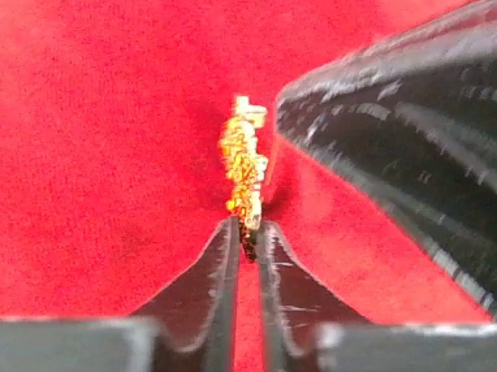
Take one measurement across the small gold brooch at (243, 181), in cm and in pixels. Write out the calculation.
Physical size ≈ 4.6 cm
Edge pixels: (241, 96), (245, 252)
Size in pixels = sqrt((245 - 241)^2 + (252 - 96)^2) = 156 px
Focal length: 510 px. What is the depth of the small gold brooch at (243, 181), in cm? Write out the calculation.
Distance = focal length * physical size / size in pixels = 510 * 4.6 / 156 = 15.0 cm
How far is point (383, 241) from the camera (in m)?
0.171
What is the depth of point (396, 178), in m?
0.102
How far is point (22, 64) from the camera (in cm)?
15.7
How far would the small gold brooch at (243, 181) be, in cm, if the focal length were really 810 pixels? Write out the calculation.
Distance = focal length * physical size / size in pixels = 810 * 4.6 / 156 = 23.9 cm
